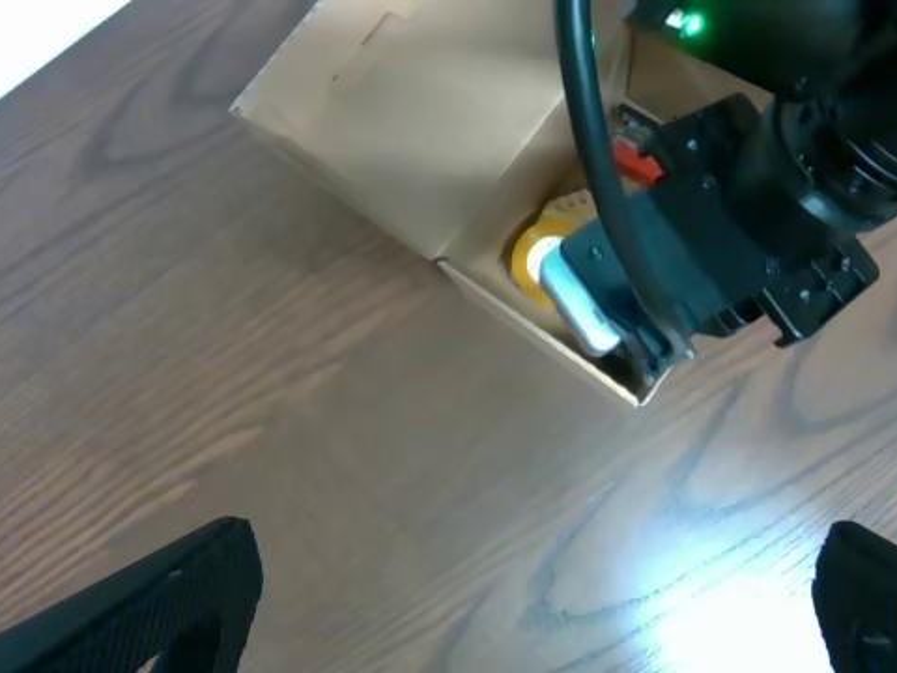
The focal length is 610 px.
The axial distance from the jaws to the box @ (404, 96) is 31 centimetres.
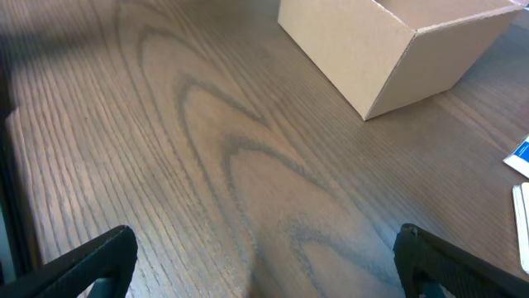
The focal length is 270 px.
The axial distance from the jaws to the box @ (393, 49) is 17 centimetres.
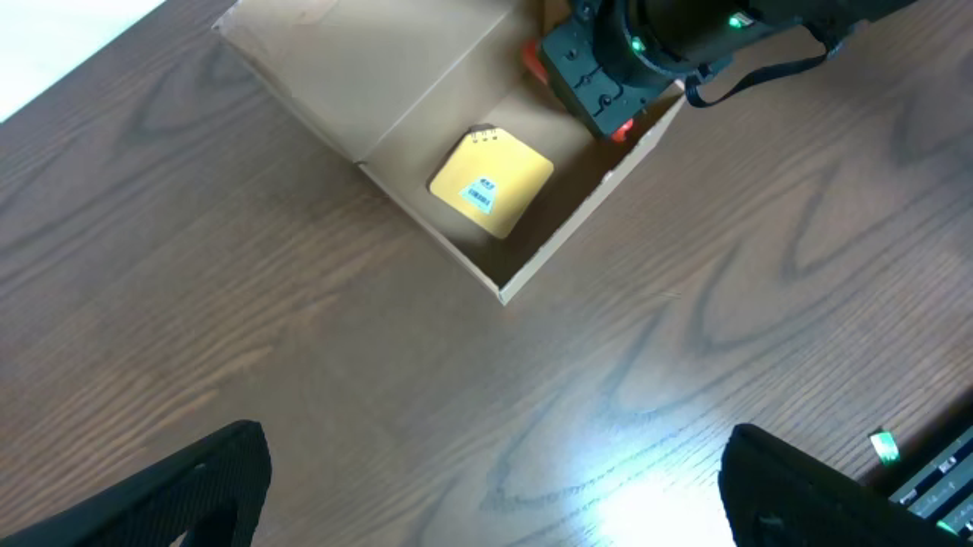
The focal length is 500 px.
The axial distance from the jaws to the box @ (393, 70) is 31 centimetres.
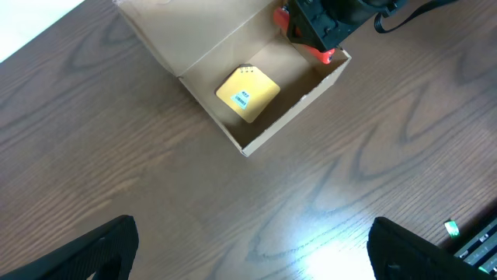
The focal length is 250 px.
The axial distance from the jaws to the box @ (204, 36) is 31 centimetres.
